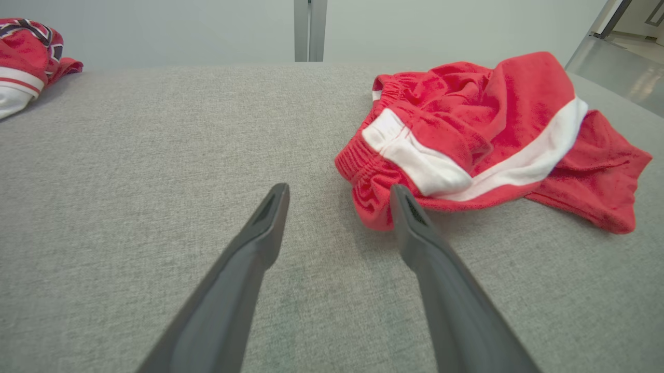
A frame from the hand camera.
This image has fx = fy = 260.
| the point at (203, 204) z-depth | 16 cm |
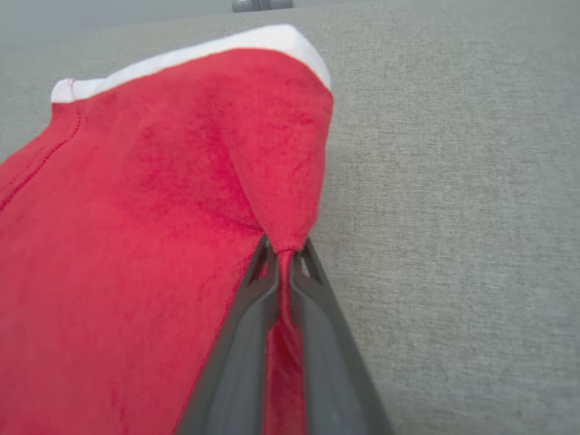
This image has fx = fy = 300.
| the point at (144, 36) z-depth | 26 cm |
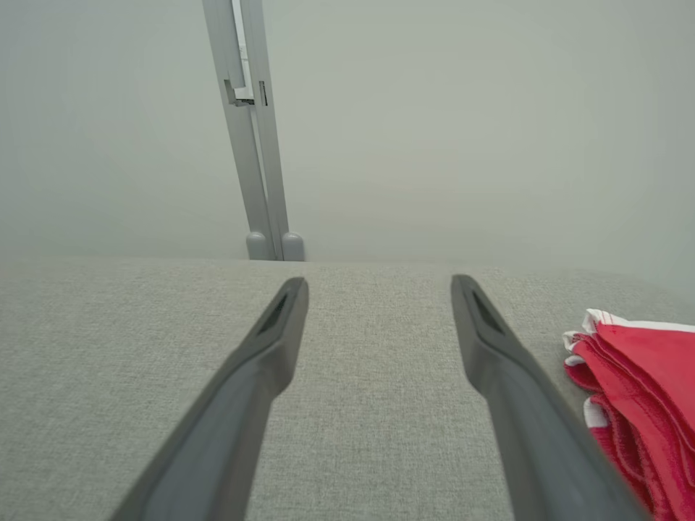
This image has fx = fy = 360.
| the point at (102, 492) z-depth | 19 cm |
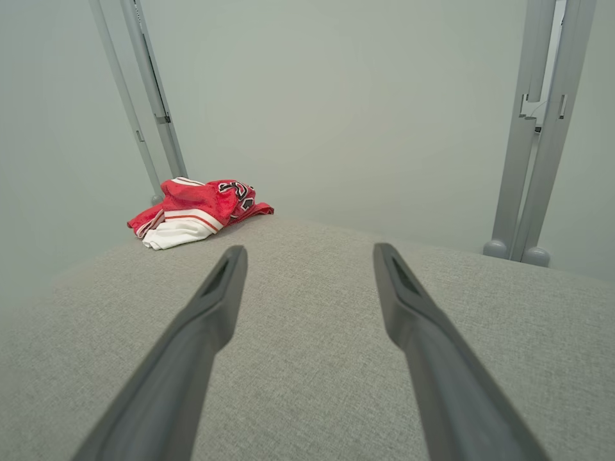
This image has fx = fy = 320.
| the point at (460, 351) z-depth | 7 cm |
